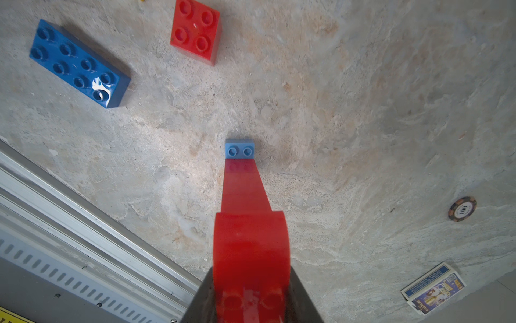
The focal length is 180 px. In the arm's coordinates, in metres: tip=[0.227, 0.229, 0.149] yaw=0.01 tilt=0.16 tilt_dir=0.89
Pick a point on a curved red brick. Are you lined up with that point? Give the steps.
Curved red brick: pixel (251, 243)
Where the gripper would land: (240, 173)
Error right in the image ≈ -0.002 m
Error up in the image ≈ 0.028 m, after correcting for the viewing angle (in raw pixels, the point is below the landing spot)
Image right, in the arm's axes = (cos(yaw), sin(yaw)) = (cos(0.01), sin(0.01)) = (1.000, 0.010)
Image up, in the arm's axes = (-sin(yaw), cos(yaw)) = (-0.010, 1.000)
Move = error right × image right + error up × image up = -0.002 × (1.000, 0.010) + 0.028 × (-0.010, 1.000) = (-0.002, 0.028) m
New position = tip + move = (0.227, 0.229) + (-0.002, 0.028) = (0.225, 0.257) m
Distance to move = √((-0.002)² + 0.028²) = 0.028 m
Lined up (within 0.02 m)? 0.028 ≥ 0.02, so no
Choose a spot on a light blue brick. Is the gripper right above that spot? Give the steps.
Light blue brick: pixel (239, 150)
Where the gripper would land: (240, 173)
Error right in the image ≈ -0.002 m
Error up in the image ≈ 0.033 m
Image right, in the arm's axes = (cos(yaw), sin(yaw)) = (cos(0.01), sin(0.01)) = (1.000, 0.010)
Image up, in the arm's axes = (-sin(yaw), cos(yaw)) = (-0.010, 1.000)
Move = error right × image right + error up × image up = -0.002 × (1.000, 0.010) + 0.033 × (-0.010, 1.000) = (-0.002, 0.033) m
New position = tip + move = (0.227, 0.229) + (-0.002, 0.033) = (0.225, 0.262) m
Distance to move = √((-0.002)² + 0.033²) = 0.033 m
Lined up (within 0.02 m)? 0.033 ≥ 0.02, so no
